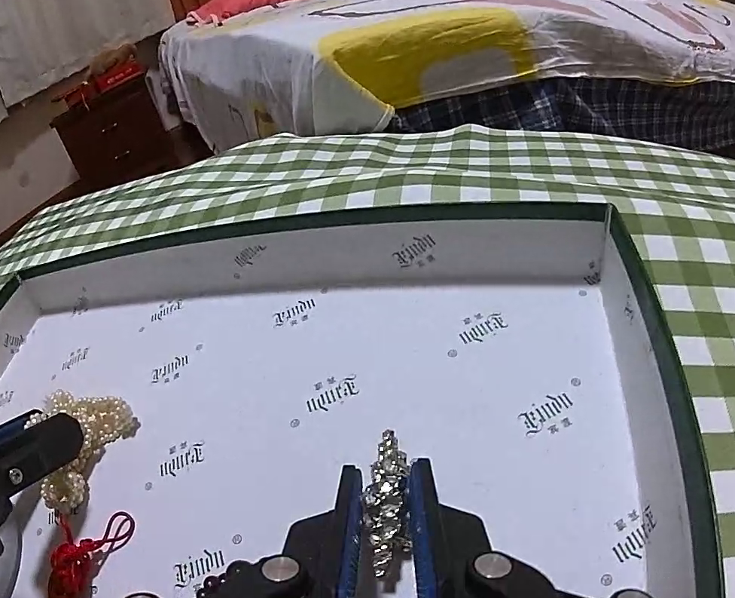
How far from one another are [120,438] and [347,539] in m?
0.126

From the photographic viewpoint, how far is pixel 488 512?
115 millimetres

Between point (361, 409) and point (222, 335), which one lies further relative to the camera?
point (222, 335)

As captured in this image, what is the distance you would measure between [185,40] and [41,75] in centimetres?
105.5

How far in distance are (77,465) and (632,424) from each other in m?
0.200

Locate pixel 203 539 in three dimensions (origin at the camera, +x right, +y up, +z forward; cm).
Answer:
(-5.2, -7.3, 12.4)

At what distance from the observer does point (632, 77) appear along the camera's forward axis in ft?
1.590

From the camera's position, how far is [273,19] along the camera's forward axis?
0.601 metres

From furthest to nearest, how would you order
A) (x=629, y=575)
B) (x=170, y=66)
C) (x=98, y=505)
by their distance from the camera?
(x=170, y=66) → (x=98, y=505) → (x=629, y=575)

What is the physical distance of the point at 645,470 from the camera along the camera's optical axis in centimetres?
10.7

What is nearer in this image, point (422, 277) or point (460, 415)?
point (460, 415)

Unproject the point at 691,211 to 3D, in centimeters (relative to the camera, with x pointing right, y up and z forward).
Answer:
(16.2, 5.1, 19.0)

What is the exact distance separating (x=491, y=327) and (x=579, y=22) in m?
0.474

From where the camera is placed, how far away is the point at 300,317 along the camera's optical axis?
7.50 inches

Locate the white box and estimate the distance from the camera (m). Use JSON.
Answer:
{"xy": [662, 452], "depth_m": 0.098}

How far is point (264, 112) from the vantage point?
22.11 inches

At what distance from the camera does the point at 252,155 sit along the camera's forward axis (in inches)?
14.27

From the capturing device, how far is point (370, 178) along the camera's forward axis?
24.6 cm
